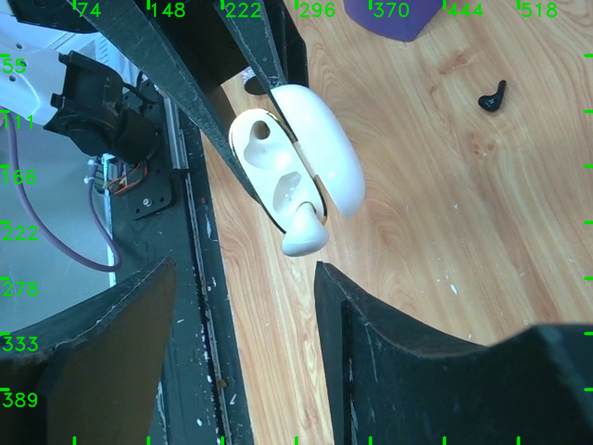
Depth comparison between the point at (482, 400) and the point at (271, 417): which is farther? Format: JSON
{"value": "point at (271, 417)"}
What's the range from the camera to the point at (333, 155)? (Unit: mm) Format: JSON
{"value_mm": 132}
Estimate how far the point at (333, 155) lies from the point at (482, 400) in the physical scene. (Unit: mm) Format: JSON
{"value_mm": 96}
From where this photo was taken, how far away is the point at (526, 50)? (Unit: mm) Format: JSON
{"value_mm": 364}
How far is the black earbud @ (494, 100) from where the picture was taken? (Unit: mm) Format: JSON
{"value_mm": 355}
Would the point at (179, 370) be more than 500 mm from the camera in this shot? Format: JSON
{"value": false}
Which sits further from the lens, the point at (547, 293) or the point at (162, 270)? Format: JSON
{"value": "point at (547, 293)"}
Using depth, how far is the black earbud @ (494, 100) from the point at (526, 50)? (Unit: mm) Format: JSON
{"value_mm": 57}
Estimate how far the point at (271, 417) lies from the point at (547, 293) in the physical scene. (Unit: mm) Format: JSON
{"value_mm": 253}
